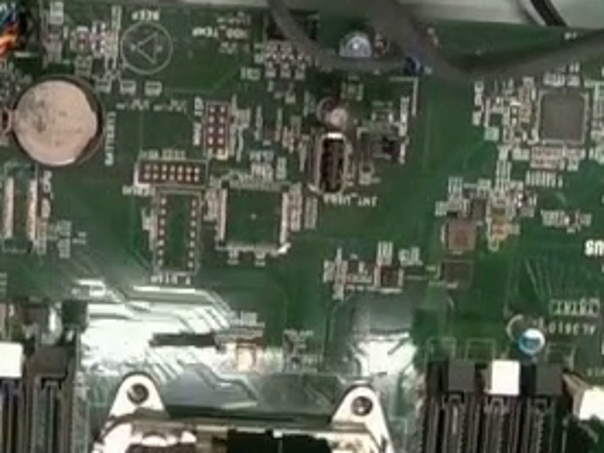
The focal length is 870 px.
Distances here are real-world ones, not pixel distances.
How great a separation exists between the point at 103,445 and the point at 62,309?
0.035 meters

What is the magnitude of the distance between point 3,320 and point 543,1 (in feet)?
0.507

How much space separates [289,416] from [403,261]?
0.160ft

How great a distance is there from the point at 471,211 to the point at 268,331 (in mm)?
59

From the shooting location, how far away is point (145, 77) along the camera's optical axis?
206mm

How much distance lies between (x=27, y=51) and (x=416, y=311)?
0.380ft

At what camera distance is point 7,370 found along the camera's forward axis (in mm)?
198

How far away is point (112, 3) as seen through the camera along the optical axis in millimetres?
202

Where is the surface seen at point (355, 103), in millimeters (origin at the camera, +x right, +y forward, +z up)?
(13, 213, 30)

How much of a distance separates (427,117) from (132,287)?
8.4 cm

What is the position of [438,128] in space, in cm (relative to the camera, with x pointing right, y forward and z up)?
(3.3, 21.6, 2.5)

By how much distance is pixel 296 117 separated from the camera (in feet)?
0.695

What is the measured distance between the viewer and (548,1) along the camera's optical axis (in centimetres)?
21.3

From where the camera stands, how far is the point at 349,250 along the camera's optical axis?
21.9 centimetres

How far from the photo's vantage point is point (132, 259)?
0.214 metres

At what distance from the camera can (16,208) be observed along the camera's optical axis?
0.686 feet

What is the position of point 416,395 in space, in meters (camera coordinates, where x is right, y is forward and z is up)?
(0.028, 0.227, -0.042)

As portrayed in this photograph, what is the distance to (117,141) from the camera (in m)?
0.209
